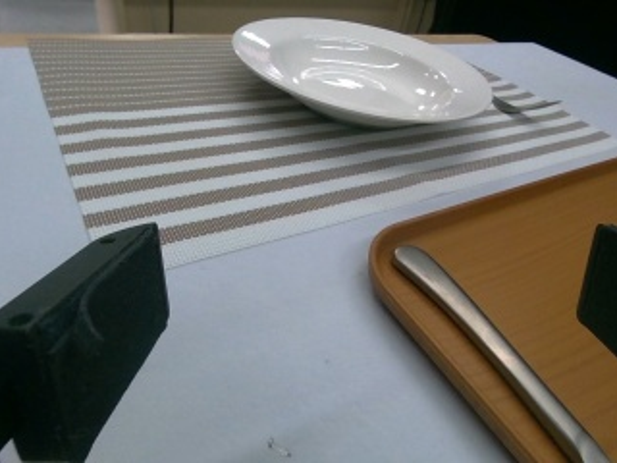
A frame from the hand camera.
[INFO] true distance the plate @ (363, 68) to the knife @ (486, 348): 12.2 inches
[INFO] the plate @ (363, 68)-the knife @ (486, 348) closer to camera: The knife
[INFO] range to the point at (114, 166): 9.4 inches
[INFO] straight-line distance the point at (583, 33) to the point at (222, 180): 50.0 inches
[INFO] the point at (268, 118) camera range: 12.2 inches
